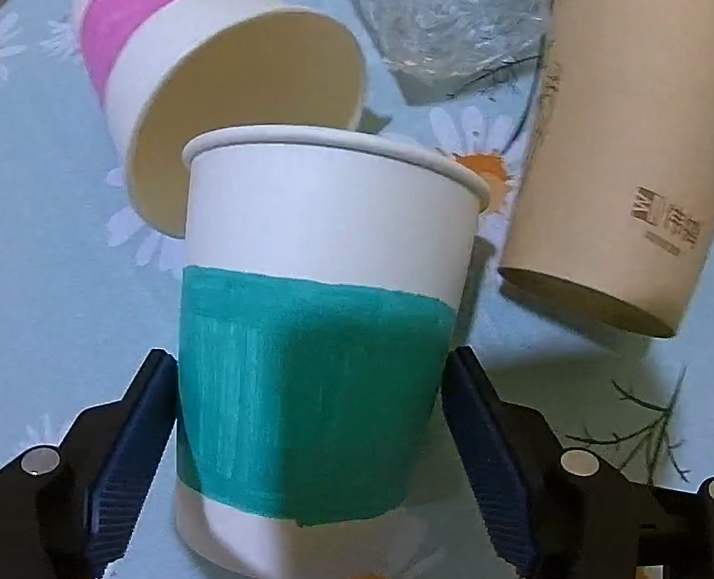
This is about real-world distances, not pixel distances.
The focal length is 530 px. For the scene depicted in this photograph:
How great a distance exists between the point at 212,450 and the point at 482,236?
3.98 inches

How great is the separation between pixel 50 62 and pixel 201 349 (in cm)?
18.6

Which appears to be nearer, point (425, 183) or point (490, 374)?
point (425, 183)

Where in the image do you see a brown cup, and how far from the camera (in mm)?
[637, 133], 100 mm

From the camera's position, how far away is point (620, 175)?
0.101m

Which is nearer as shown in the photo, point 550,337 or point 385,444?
point 385,444

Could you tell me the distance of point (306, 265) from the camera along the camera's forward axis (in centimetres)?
9.4

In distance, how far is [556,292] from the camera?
0.125m

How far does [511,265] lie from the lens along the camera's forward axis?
0.389 ft

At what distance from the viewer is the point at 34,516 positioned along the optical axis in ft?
0.203

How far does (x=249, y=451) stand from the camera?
97 mm

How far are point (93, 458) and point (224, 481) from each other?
29 millimetres

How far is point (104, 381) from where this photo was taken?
0.166 m

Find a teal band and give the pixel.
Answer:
[312,364]

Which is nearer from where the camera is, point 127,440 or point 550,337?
point 127,440

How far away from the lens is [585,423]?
0.474 ft

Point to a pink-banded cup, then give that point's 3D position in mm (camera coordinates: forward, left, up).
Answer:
(175, 39), at (103, 40, 55)

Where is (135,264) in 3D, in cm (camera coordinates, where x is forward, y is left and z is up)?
(17.2, 7.7, 0.7)

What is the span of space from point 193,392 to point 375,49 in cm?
13.5

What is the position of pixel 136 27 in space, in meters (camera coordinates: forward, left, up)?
(0.113, 0.055, 0.065)
